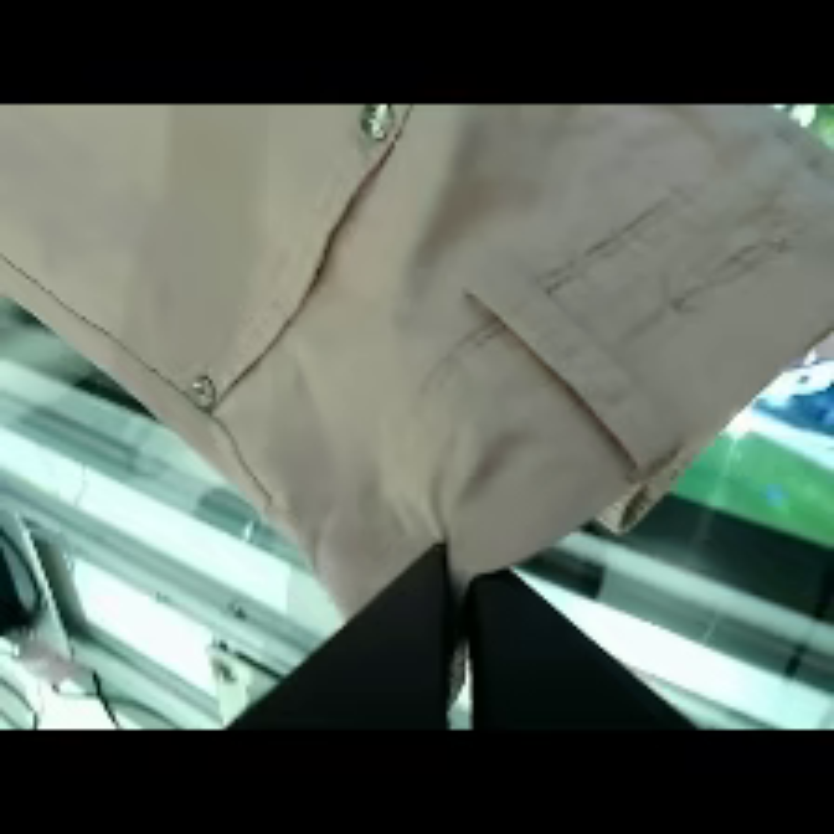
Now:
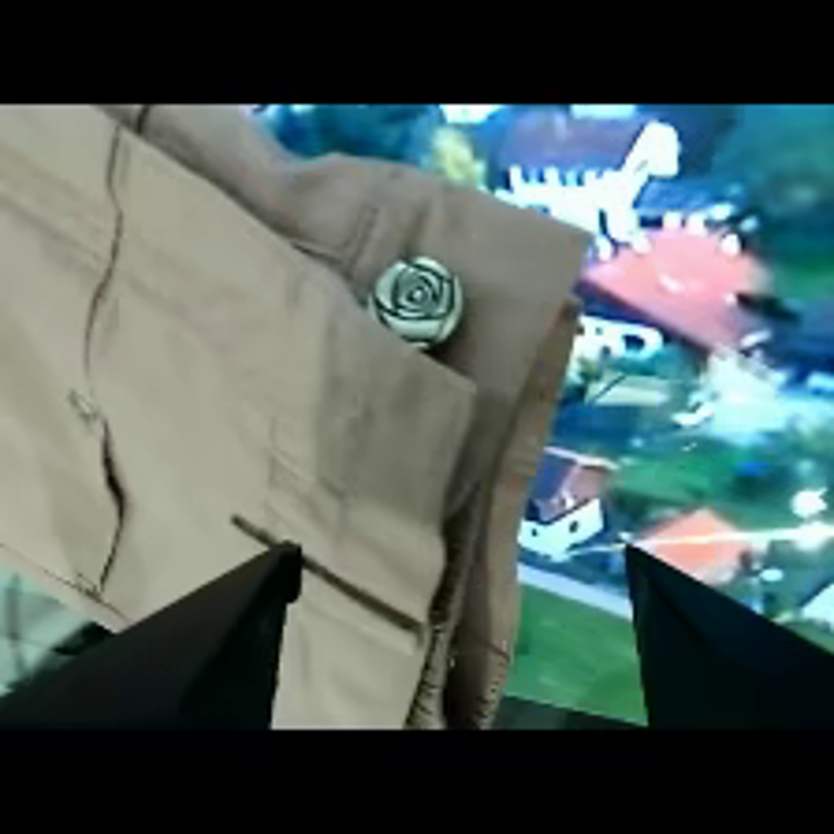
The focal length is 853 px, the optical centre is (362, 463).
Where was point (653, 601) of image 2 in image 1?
on the gripper
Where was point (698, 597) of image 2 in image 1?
on the gripper
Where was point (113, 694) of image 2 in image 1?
on the gripper
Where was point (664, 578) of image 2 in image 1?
on the gripper
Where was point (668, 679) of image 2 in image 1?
on the gripper
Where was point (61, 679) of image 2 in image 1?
on the gripper
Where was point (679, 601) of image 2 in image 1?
on the gripper
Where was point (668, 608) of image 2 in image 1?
on the gripper
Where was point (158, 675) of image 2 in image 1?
on the gripper
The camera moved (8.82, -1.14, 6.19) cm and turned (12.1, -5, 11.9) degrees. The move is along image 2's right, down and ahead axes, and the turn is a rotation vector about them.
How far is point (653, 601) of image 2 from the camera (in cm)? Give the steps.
Match in image 1: it moves with the camera, so can't triangulate
Estimated depth ~ 14.6 cm
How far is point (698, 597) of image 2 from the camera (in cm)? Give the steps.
Match in image 1: it moves with the camera, so can't triangulate
Estimated depth ~ 13.8 cm
